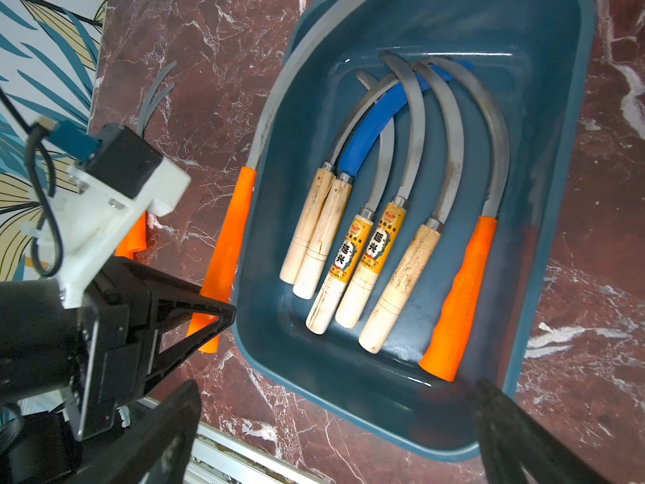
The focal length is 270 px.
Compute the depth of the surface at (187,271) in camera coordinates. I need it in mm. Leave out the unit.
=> 414
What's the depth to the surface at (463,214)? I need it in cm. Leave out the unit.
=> 26.1
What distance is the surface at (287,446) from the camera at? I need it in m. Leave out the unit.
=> 0.327
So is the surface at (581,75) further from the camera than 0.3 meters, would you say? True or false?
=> False.
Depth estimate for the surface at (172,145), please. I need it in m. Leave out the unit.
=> 0.447
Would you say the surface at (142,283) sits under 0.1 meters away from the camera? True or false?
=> False.
